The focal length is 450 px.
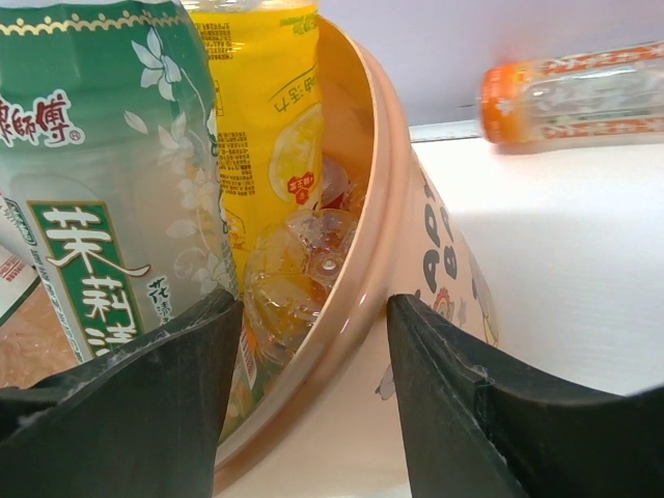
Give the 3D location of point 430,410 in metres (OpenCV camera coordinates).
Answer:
(0.021, 0.035, 0.097)

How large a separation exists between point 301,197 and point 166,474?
137mm

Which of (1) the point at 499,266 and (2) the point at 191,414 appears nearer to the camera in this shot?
(2) the point at 191,414

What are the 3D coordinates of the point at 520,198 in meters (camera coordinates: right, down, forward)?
(0.157, -0.042, 0.376)

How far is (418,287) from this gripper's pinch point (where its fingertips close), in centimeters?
3.7

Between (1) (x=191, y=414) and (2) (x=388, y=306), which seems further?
(2) (x=388, y=306)

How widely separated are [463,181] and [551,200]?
0.257ft

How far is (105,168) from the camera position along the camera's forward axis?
9.6cm

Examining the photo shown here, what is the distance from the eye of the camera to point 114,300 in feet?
0.370

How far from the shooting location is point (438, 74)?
0.412 metres

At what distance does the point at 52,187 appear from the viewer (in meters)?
0.096

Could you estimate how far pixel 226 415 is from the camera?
131 mm

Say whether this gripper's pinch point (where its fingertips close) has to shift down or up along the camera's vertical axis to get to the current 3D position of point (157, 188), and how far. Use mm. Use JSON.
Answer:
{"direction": "up", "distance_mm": 32}

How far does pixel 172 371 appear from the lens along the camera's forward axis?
85 millimetres

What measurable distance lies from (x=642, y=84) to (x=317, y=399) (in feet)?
1.040

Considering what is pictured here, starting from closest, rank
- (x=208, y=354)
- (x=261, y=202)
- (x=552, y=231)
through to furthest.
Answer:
1. (x=208, y=354)
2. (x=261, y=202)
3. (x=552, y=231)

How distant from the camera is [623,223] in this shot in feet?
1.074

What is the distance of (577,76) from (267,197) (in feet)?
0.870

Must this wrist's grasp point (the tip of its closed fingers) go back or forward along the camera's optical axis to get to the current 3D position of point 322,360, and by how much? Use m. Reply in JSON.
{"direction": "back", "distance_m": 0.027}

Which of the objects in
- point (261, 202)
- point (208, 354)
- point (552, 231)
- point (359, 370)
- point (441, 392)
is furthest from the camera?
point (552, 231)

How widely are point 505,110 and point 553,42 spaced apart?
6.3cm

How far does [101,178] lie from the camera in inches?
3.82

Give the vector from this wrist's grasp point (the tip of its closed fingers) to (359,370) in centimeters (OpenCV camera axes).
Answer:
(1.5, 1.9, -1.6)

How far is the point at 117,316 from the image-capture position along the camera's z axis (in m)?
0.115

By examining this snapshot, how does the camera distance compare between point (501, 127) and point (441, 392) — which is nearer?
point (441, 392)

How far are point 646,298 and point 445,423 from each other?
0.285 m

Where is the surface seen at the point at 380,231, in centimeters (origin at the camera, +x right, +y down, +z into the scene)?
(1.4, -0.5, 13.6)
